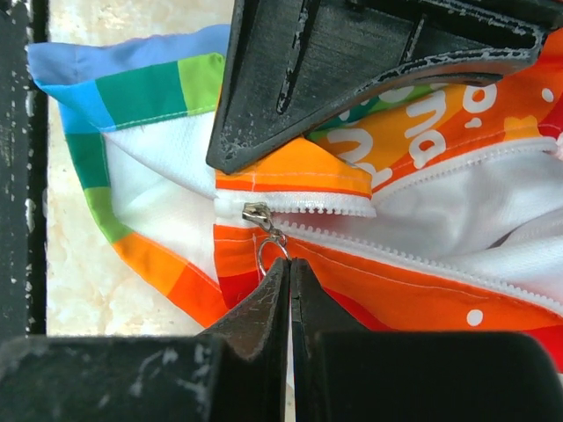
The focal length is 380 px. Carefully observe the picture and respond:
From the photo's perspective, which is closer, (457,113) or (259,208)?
(259,208)

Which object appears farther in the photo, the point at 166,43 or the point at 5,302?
the point at 5,302

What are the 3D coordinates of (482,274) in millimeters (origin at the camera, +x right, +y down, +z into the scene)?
(92, 29, 167)

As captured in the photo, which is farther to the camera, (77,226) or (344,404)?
(77,226)

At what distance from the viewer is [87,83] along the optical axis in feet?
0.515

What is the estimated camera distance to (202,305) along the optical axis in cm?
20.5

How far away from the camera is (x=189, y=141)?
16.3 cm

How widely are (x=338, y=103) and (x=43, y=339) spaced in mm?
121

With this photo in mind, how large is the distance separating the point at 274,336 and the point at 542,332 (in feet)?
0.544

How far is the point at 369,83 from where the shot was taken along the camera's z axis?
130 mm

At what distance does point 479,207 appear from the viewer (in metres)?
0.204

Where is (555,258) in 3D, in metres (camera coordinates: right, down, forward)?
(0.125, 0.022, 0.164)

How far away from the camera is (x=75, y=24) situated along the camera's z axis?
230mm

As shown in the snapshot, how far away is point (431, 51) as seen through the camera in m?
0.123

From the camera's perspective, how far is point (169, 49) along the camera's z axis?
0.607 ft

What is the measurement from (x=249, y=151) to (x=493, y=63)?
90mm

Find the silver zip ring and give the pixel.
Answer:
[271,251]

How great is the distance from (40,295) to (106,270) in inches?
1.52
